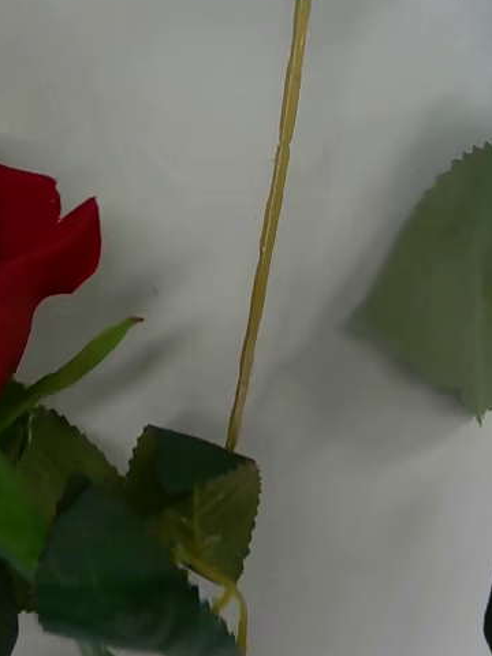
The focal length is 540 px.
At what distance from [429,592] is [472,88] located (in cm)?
16.8

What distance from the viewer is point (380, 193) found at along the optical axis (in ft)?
0.52

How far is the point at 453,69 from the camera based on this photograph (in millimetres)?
162

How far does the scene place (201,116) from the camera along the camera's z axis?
0.449 ft

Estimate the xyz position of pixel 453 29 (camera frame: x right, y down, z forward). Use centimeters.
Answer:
(6.4, -9.2, 16.0)

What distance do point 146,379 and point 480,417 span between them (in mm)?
92

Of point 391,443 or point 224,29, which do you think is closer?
point 224,29

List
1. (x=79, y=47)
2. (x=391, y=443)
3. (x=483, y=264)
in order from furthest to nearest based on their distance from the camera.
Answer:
(x=391, y=443) → (x=483, y=264) → (x=79, y=47)

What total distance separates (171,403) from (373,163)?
0.09m

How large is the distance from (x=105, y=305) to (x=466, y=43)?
0.14 m

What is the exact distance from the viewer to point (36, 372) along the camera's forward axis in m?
0.13

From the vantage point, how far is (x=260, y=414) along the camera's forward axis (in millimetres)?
154

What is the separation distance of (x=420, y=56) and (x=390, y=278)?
72mm

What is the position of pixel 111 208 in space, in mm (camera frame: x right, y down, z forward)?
(-33, -30, 132)

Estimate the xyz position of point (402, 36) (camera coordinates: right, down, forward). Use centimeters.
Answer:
(4.6, -8.7, 15.4)

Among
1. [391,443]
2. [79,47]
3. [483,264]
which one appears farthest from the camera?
[391,443]

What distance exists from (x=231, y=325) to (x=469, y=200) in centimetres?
7.7

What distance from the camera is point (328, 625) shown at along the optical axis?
0.17 m

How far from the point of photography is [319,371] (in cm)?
15.9

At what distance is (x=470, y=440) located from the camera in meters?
0.18

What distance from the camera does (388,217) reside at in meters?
0.16

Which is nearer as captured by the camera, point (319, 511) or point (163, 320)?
point (163, 320)
